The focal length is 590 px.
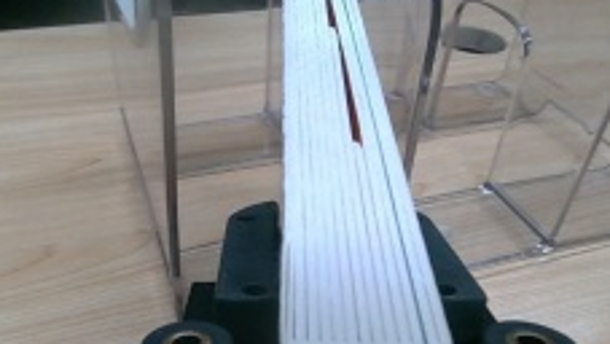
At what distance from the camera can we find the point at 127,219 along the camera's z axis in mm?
255

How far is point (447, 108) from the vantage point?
357 mm

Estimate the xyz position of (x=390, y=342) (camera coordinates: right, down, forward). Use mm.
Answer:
(10, 20, 66)

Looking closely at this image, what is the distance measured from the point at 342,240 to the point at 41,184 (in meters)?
0.231

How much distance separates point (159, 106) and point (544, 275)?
0.178 metres

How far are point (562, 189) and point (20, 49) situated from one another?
0.336 meters

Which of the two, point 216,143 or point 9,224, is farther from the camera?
point 216,143

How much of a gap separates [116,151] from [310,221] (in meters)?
0.237

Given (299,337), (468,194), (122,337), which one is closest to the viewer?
(299,337)

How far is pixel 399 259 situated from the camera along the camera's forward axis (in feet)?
0.253

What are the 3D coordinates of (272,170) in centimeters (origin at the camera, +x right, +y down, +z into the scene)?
(-1.7, 0.0, 29.4)

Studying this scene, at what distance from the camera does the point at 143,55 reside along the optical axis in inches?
6.84

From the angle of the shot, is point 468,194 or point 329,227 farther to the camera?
point 468,194

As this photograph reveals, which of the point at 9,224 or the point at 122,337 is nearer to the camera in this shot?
the point at 122,337

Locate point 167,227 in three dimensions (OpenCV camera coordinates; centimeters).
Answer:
(-4.3, 1.7, 17.9)

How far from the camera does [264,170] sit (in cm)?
29.4

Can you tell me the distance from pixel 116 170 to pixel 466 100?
0.213 m

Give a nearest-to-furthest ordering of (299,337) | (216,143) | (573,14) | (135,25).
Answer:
(299,337) → (135,25) → (573,14) → (216,143)

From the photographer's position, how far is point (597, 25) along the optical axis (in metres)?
0.220

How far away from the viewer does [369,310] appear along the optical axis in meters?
0.070

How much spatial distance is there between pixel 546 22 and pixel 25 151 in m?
0.247

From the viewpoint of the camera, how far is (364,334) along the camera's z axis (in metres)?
0.067

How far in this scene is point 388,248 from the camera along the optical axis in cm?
7.9
